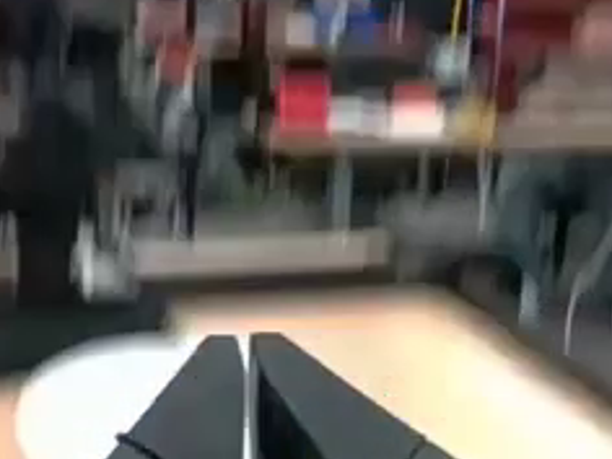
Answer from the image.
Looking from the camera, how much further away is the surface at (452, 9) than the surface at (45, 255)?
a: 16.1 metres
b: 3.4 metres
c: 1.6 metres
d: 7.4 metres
b
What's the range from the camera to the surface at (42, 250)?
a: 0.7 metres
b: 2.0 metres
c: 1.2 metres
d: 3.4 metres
a
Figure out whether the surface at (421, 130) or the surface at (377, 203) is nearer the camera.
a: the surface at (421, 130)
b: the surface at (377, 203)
a
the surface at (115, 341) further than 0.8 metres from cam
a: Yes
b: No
b
